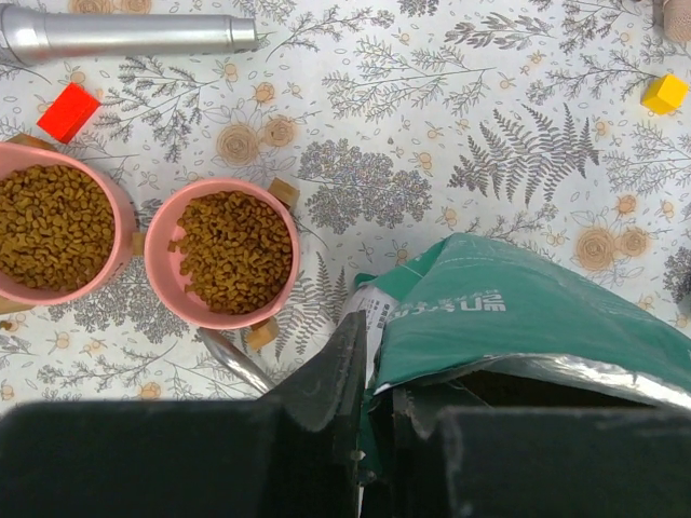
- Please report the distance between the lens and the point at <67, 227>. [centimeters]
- about 40.5 cm
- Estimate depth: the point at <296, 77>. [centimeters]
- about 44.9 cm
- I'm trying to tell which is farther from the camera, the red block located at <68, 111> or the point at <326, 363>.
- the red block located at <68, 111>
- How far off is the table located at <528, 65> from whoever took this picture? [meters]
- about 0.447 m
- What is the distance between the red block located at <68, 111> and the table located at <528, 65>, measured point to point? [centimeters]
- about 43.5 cm
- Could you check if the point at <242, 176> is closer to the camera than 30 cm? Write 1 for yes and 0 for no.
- 0
